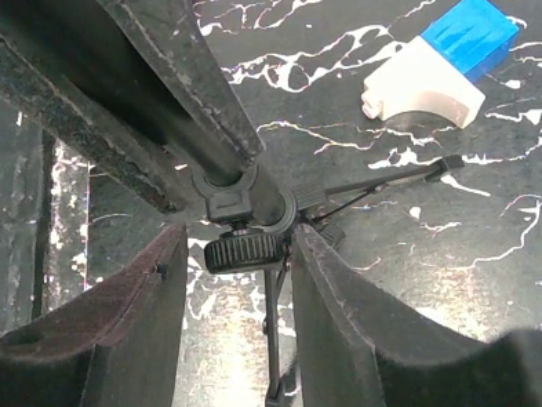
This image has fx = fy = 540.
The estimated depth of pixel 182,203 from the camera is 4 inches.
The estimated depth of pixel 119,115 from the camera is 3 inches.
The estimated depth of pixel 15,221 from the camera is 14 inches.
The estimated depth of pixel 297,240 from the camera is 5 inches.
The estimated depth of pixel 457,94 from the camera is 11 inches.
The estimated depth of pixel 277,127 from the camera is 13 inches.
